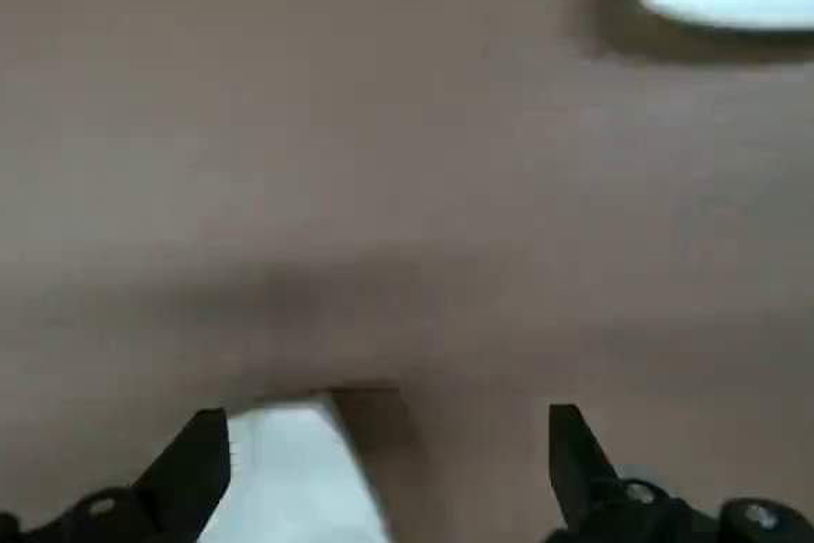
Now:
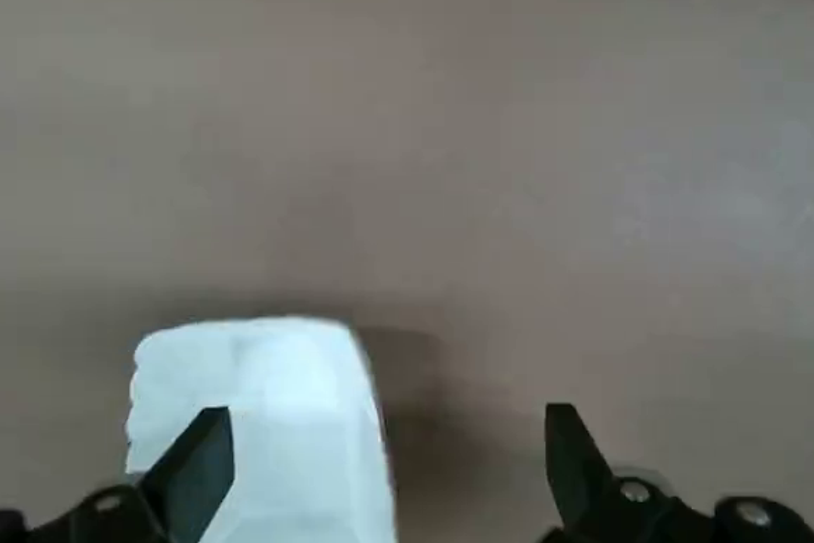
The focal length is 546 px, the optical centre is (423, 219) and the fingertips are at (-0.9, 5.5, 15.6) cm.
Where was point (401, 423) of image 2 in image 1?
[387, 441]
